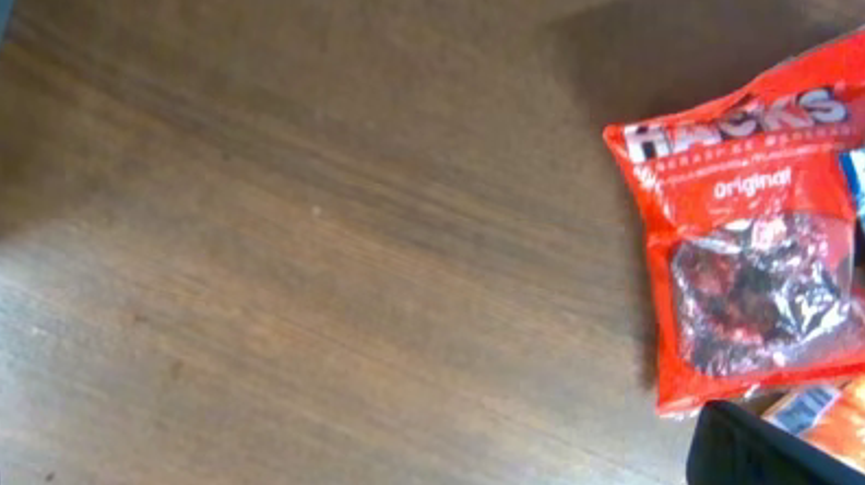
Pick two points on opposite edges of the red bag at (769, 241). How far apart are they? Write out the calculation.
Physical span ≈ 13.1 cm
Edges: (741, 91), (797, 383)
Apparent span = √((797 - 741)² + (383 - 91)²) = 297 px
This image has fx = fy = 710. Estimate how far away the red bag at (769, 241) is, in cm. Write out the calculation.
Distance from the camera = focal length · physical span / apparent span = 710 · 13.1 / 297 = 31.3 cm
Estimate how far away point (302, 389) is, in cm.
35.8
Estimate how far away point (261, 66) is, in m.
0.345
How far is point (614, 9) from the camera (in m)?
0.335
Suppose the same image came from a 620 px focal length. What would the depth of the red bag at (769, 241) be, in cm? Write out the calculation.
Distance from the camera = focal length · physical span / apparent span = 620 · 13.1 / 297 = 27.3 cm
